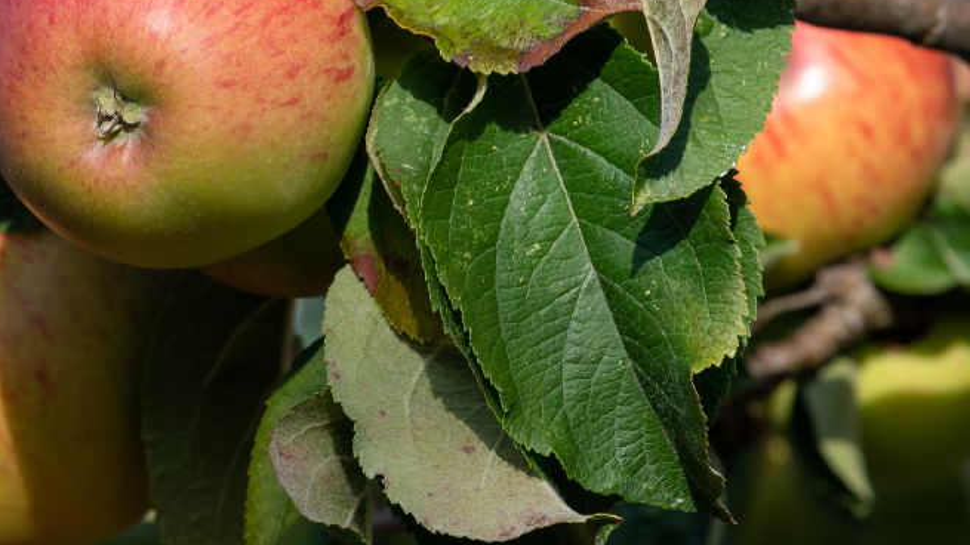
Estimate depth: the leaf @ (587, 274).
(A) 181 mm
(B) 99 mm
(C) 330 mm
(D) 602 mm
(C) 330 mm
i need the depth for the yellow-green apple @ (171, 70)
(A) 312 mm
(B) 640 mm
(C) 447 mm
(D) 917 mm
(A) 312 mm
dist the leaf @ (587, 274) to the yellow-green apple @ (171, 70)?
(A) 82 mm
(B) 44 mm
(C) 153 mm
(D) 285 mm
(A) 82 mm
